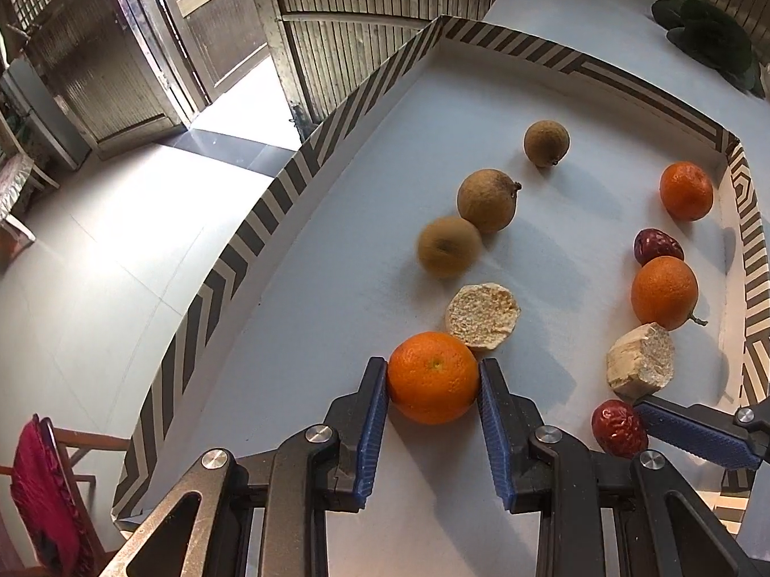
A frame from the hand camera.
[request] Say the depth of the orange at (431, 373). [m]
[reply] 0.107
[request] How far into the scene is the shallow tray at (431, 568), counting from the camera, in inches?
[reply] 4.0
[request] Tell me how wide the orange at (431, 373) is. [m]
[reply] 0.030
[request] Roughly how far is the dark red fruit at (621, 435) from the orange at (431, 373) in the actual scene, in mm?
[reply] 76
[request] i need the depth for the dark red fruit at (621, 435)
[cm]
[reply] 10.9
